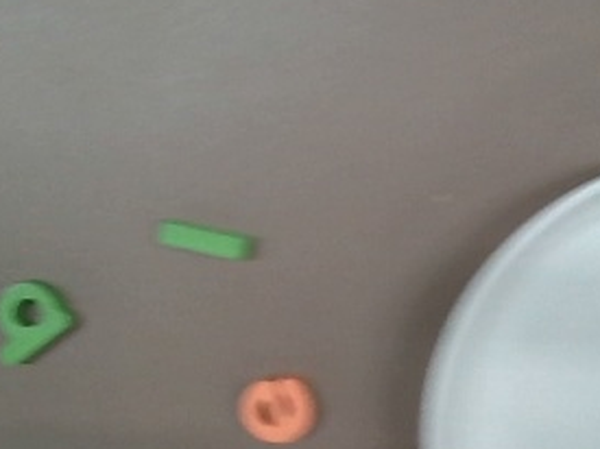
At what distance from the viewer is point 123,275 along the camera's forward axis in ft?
1.081

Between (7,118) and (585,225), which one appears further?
(7,118)

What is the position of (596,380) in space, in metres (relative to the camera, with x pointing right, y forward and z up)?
(0.108, 0.295, -0.057)

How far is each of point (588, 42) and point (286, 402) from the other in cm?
16.9

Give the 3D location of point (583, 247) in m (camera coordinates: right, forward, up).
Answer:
(0.099, 0.286, -0.008)

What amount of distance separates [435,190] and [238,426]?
11.9 centimetres

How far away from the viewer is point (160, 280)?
1.073 ft

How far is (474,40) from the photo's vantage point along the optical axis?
0.296 metres

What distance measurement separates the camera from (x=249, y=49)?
12.25 inches

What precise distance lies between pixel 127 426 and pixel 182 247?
7.7 centimetres

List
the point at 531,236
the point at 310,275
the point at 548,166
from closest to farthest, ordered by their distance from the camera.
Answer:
the point at 531,236 → the point at 548,166 → the point at 310,275

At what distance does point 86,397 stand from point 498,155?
0.604ft

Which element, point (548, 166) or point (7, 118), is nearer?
point (548, 166)

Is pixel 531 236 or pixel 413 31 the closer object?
pixel 531 236

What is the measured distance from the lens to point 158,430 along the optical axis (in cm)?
33.5

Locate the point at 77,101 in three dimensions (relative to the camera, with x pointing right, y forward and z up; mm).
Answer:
(-79, 325, 44)

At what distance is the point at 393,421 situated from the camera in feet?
1.037

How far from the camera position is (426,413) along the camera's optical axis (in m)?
0.314

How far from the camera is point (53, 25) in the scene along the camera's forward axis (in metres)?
0.324

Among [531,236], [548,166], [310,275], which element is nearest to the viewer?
[531,236]

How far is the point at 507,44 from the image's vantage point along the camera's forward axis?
0.965 ft

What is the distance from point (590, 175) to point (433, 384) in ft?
0.305

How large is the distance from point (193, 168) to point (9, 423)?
0.128 meters
